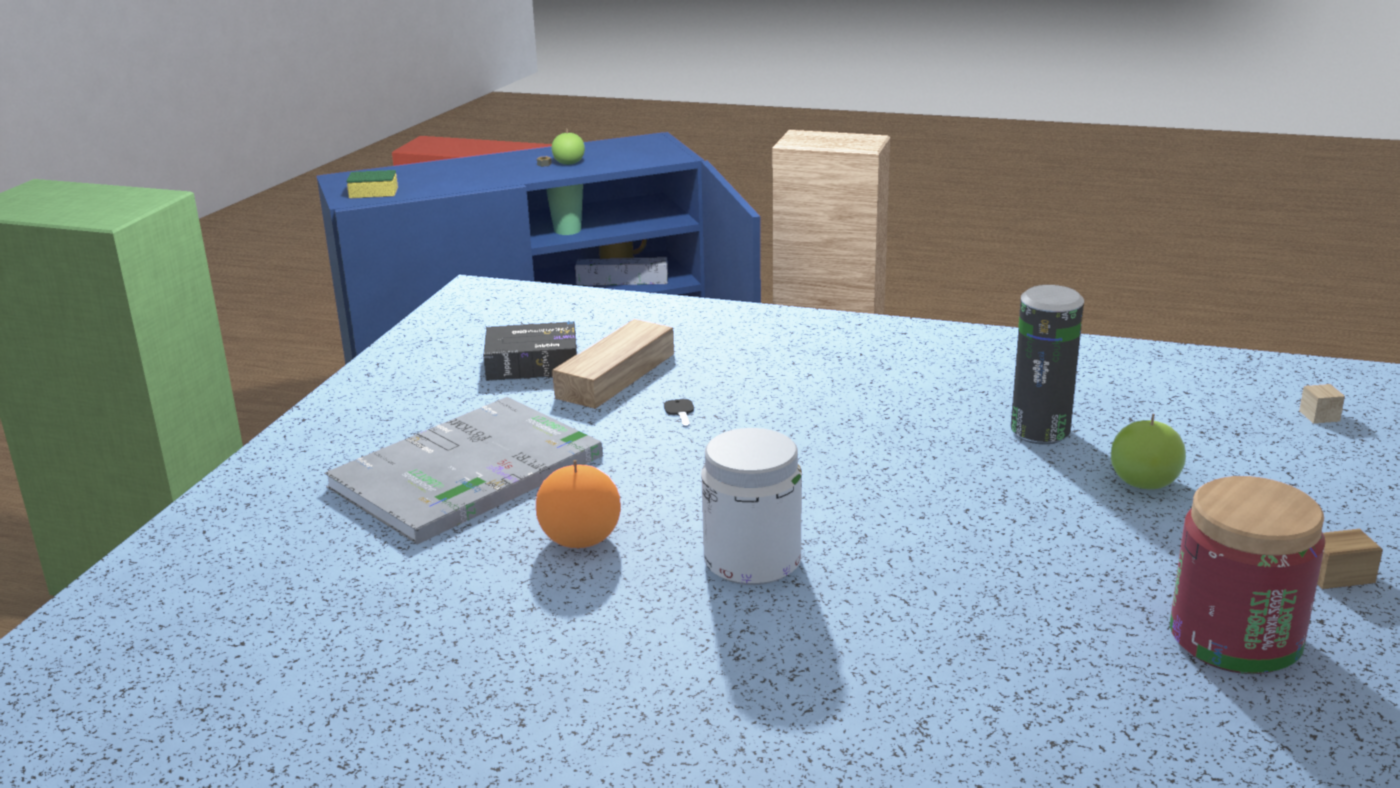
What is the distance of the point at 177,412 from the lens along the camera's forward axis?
2.452m

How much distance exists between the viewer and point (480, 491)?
1160 mm

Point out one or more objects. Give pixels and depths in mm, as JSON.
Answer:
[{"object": "jar", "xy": [752, 506], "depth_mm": 1014}]

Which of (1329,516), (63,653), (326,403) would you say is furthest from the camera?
(326,403)

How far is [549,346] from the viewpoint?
4.543 feet

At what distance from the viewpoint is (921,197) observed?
469.5 cm

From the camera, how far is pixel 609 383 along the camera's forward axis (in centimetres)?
133.4

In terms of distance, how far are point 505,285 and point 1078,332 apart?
696 mm

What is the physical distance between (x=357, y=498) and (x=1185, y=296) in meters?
3.168

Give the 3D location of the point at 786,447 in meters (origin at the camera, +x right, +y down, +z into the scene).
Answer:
(0.064, 0.040, 1.036)

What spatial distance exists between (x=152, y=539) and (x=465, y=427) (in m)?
0.281

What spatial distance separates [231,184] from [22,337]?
2.522m

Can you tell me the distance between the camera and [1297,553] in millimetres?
900

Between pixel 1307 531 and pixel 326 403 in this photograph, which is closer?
pixel 1307 531

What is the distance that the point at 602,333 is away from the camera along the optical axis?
4.870ft

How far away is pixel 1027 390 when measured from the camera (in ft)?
3.997

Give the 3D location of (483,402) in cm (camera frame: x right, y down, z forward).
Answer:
(-20.8, 0.8, 134.3)

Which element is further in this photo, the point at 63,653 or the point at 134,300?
the point at 134,300
